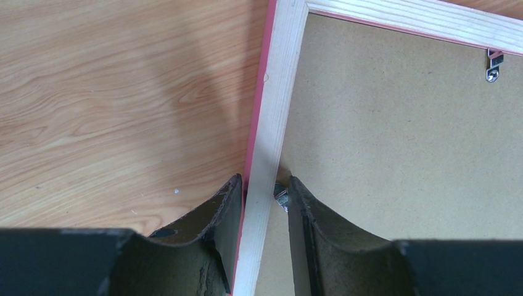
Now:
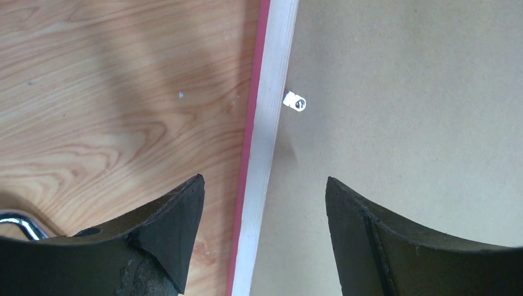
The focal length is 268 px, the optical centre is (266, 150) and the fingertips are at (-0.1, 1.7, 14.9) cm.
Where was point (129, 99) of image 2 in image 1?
[127, 196]
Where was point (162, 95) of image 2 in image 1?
[159, 191]
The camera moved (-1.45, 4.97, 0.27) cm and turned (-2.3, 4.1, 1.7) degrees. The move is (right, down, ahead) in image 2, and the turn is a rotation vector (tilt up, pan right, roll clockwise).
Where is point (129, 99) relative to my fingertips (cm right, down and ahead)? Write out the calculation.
Same point in image 1: (127, 196)
Lens distortion: small
With the camera's turn undone = (127, 196) rotated by (2.3, -4.1, -1.7) degrees = (104, 191)
Parallax in y = 191 - 99 = 92 px
Pixels from centre = 191 - 150 = 41 px
Depth = (focal length · move down - pixels from centre · move ahead) / parallax = (268 · 4.97 - 41 · 0.27) / 92 = (1331.96 - 11.07) / 92 = 1320.89 / 92 = 14.4 cm
Right of the camera = (x - centre x) · depth / focal length = (129 - 266) · 14.4 / 268 = -7.4 cm
Down from the camera = (y - centre y) · depth / focal length = (99 - 150) · 14.4 / 268 = -2.7 cm
Offset = (right, down, depth) - fingertips = (-7.4, -2.7, 14.4) - (-0.1, 1.7, 14.9) = (-7.3, -4.4, -0.5) cm
If I closed now, would that point be between the fingertips? no
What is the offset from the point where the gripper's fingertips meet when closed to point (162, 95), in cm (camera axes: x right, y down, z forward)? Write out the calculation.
Same point in image 1: (159, 191)
Lens distortion: small
With the camera's turn undone = (159, 191) rotated by (2.3, -4.1, -1.7) degrees = (138, 185)
Parallax in y = 185 - 95 = 90 px
Pixels from centre = 185 - 150 = 35 px
Depth = (focal length · move down - pixels from centre · move ahead) / parallax = (268 · 4.97 - 35 · 0.27) / 90 = (1331.96 - 9.45) / 90 = 1322.51 / 90 = 14.7 cm
Right of the camera = (x - centre x) · depth / focal length = (162 - 266) · 14.7 / 268 = -5.7 cm
Down from the camera = (y - centre y) · depth / focal length = (95 - 150) · 14.7 / 268 = -3.0 cm
Offset = (right, down, depth) - fingertips = (-5.7, -3.0, 14.7) - (-0.1, 1.7, 14.9) = (-5.6, -4.7, -0.2) cm
If I closed now, would that point be between the fingertips? no
